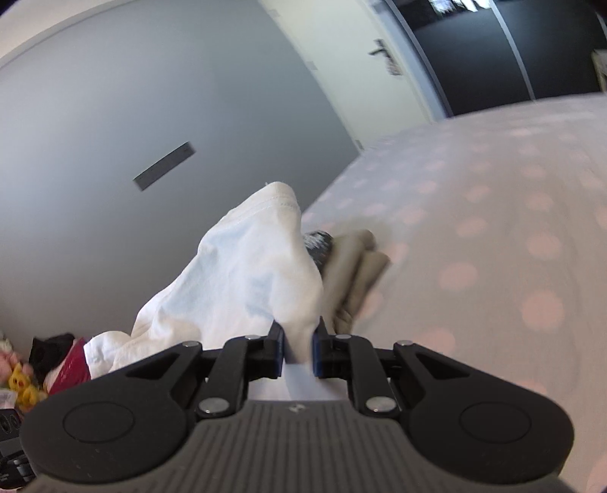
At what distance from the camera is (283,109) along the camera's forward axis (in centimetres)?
203.0

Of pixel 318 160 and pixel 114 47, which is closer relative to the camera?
pixel 114 47

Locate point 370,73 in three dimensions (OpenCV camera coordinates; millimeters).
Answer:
(588, -1535, 2003)

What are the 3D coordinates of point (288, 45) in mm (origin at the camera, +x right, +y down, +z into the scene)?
(-112, -1877, 2050)

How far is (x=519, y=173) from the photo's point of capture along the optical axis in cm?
57.8

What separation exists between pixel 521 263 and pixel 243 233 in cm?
48.9

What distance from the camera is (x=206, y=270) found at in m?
0.18

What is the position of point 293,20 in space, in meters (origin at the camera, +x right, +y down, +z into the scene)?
(-0.067, -2.108, 1.912)

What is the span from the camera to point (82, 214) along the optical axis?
3.907 feet

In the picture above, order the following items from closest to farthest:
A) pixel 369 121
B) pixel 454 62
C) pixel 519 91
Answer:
pixel 519 91
pixel 454 62
pixel 369 121

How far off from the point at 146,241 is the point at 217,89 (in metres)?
1.13

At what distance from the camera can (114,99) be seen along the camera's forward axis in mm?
1240

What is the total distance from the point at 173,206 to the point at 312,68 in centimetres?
181.8

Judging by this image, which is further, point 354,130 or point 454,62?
point 354,130

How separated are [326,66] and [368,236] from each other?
7.327 ft

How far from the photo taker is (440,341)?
15.49 inches

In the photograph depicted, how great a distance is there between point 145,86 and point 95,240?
3.235ft

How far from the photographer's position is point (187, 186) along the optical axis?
5.223ft

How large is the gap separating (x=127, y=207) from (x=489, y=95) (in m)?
2.60

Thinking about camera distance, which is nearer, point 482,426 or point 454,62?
point 482,426

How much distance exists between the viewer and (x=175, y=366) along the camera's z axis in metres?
0.07

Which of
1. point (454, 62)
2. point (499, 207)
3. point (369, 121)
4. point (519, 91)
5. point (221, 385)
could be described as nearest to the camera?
point (221, 385)

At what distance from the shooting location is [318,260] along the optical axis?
2.000ft
